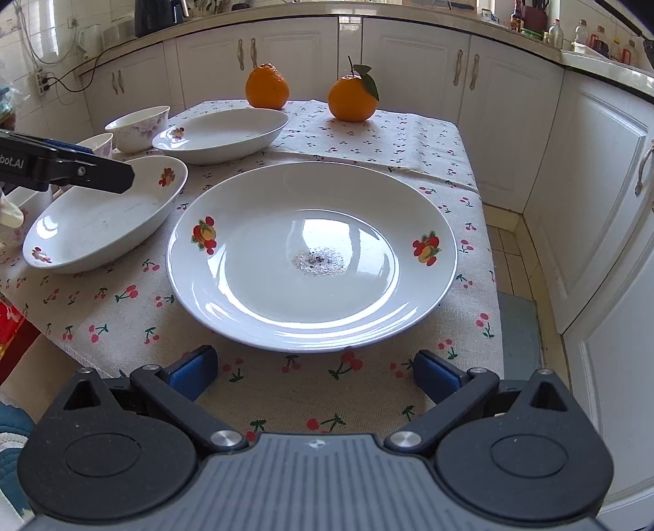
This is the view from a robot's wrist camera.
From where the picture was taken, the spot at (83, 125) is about 1.299 m away.
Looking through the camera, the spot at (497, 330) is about 0.167 m away.
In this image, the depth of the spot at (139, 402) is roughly 0.076 m.
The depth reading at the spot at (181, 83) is 1.101 m.
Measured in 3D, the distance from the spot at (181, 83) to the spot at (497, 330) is 1.527 m.
